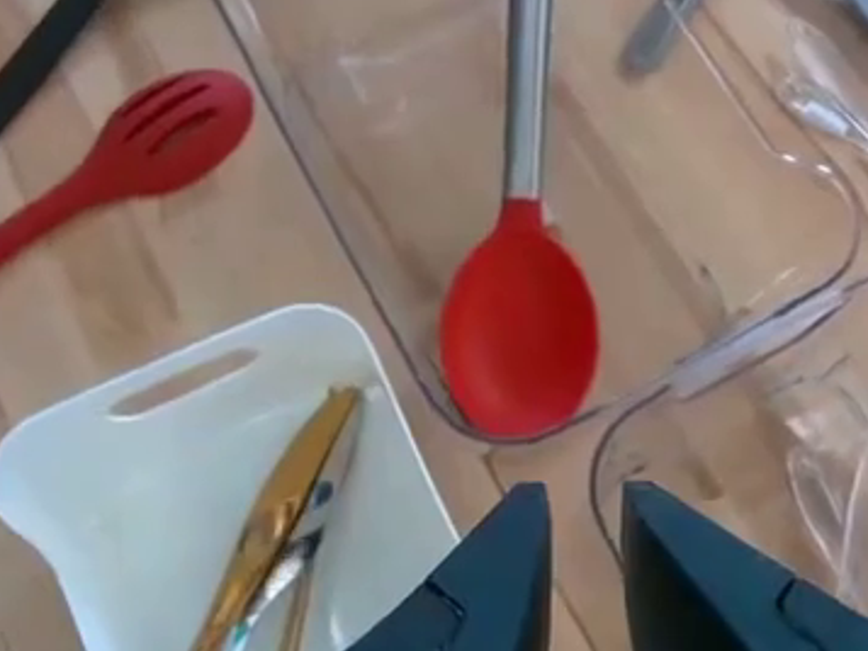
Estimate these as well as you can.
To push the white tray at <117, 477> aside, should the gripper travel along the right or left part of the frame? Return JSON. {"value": "left"}
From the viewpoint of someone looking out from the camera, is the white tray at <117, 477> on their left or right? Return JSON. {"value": "left"}
